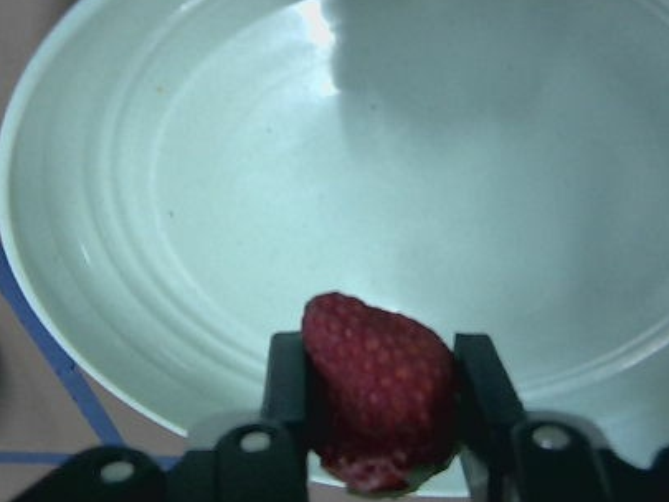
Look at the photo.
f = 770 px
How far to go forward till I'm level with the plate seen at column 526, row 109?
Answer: 1.9 cm
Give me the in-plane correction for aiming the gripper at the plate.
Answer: 3.1 cm right / 5.2 cm up
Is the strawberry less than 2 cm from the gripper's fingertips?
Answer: No
